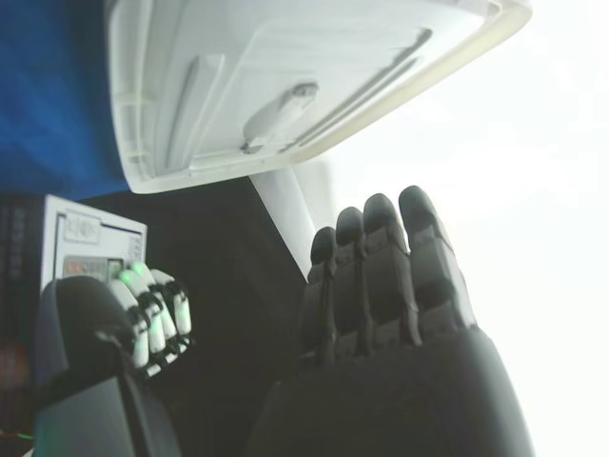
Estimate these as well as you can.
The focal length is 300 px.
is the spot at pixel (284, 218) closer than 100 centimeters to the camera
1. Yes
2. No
1.
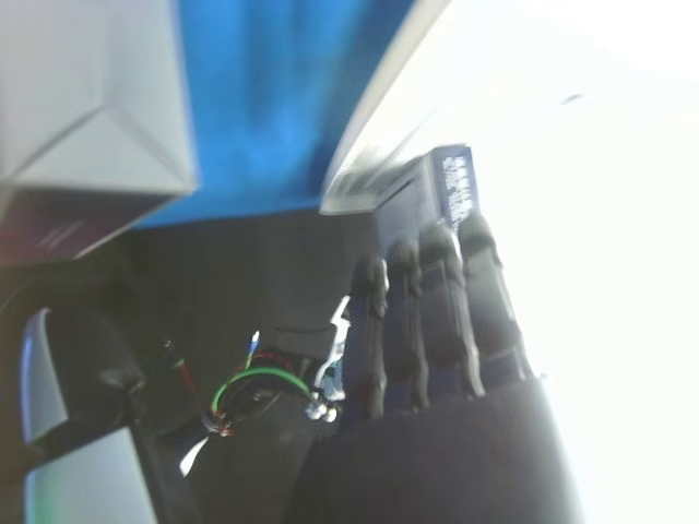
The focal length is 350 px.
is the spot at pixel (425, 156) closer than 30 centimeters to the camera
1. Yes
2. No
1.
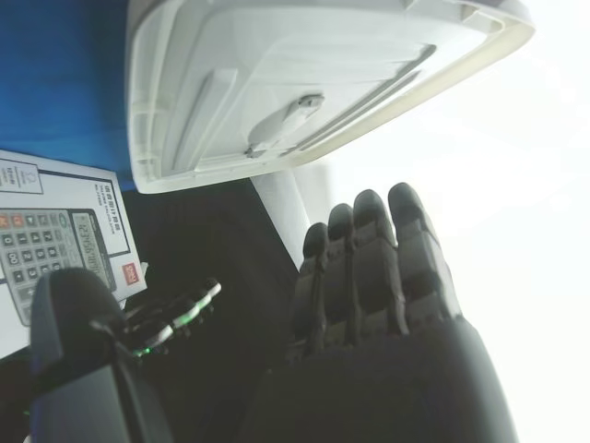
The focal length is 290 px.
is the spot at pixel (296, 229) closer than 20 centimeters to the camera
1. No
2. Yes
1.
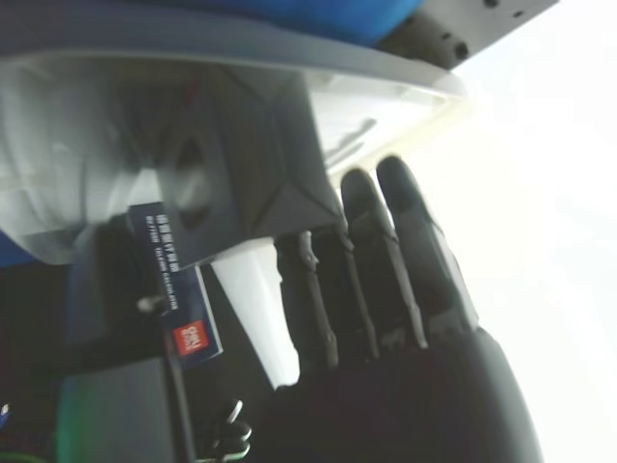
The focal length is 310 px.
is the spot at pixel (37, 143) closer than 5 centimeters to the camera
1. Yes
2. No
2.
